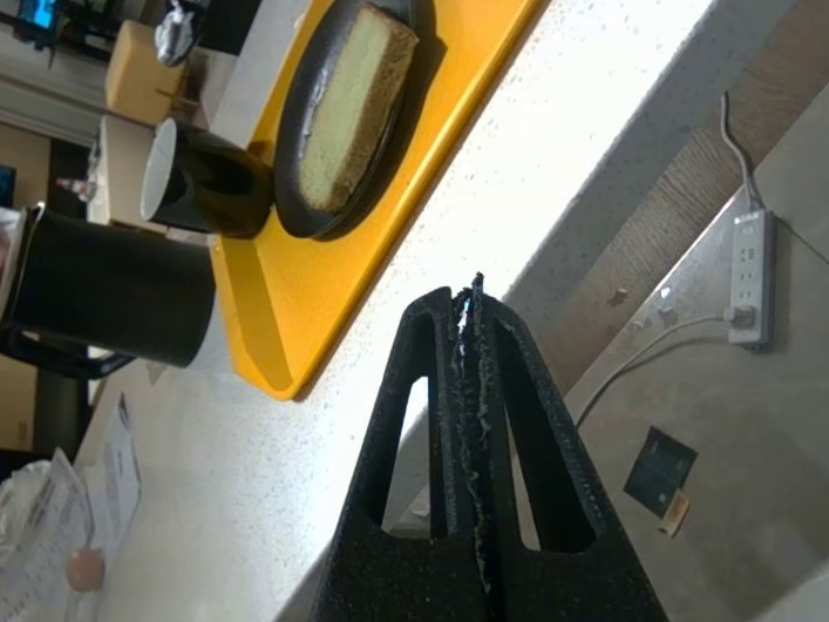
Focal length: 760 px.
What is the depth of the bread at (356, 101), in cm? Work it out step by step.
Real size ≈ 13.4 cm
Opposite edges: (313, 207), (392, 18)
Size in pixels = √((392 - 313)² + (207 - 18)²) = 205 px
Distance = focal length × real size / size in pixels = 760 × 13.4 / 205 = 49.7 cm
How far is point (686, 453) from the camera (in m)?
1.242
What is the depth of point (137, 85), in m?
3.887
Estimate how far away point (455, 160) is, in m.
0.445
